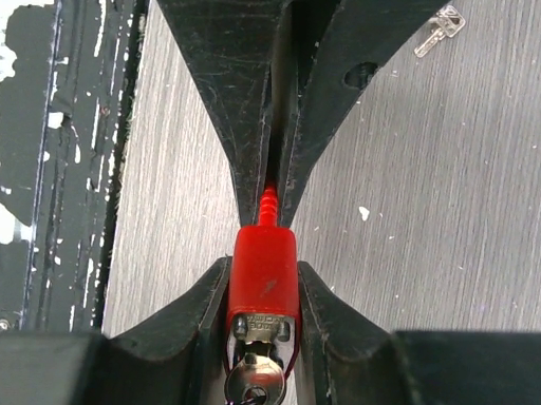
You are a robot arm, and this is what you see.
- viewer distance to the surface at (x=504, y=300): 31 centimetres
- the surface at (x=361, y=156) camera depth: 31 centimetres
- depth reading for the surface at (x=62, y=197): 33 centimetres
